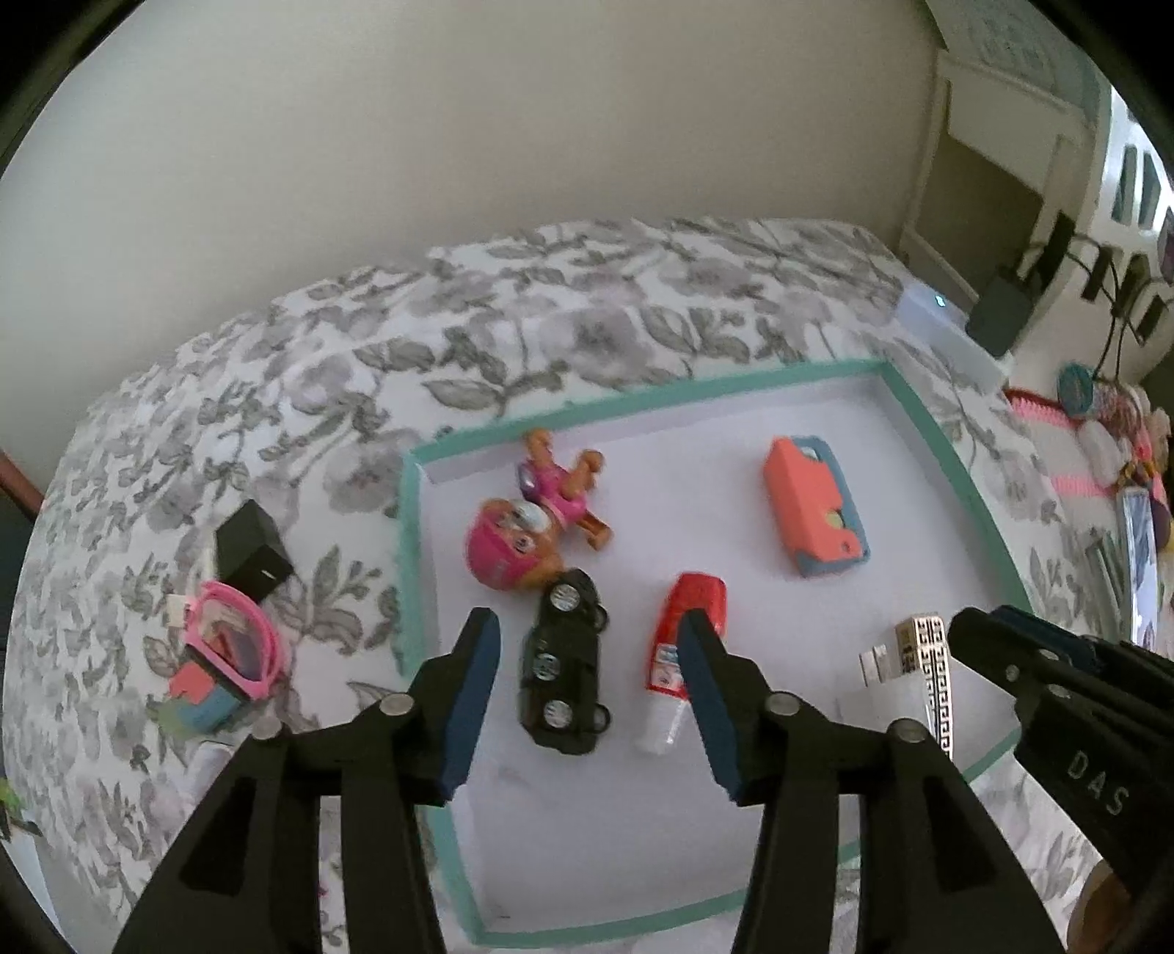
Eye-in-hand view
From the black toy car at (562, 661) to the black cube at (250, 551) it is 18.3 cm.
Width-wise, the black toy car comes in at 3.1 cm.
Of the pair the black toy car and the orange-and-blue case, the one farther out is the orange-and-blue case.
